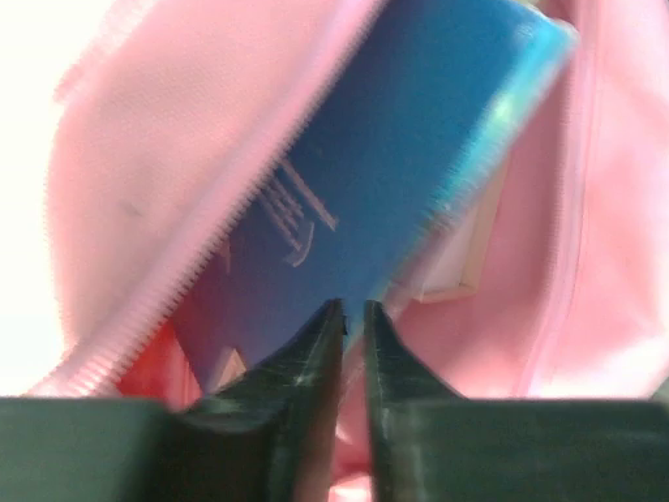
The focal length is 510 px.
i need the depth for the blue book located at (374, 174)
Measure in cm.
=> 15.8
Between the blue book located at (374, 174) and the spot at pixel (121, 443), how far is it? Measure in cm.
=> 13.3
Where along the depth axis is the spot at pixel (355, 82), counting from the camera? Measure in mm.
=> 166
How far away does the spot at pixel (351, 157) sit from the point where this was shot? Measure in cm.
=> 16.7
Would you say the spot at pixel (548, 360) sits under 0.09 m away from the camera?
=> no
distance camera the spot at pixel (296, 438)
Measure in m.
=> 0.063
